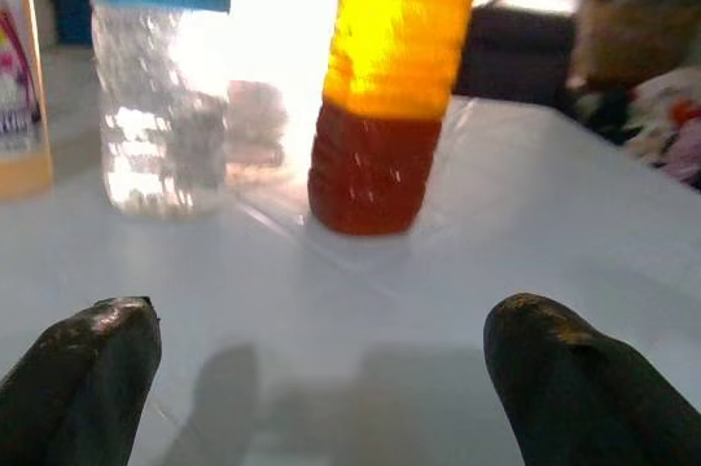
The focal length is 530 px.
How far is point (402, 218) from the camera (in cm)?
26.4
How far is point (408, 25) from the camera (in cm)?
21.6
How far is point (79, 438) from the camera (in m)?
0.067
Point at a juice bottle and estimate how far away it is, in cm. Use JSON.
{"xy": [399, 35], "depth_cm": 21.9}
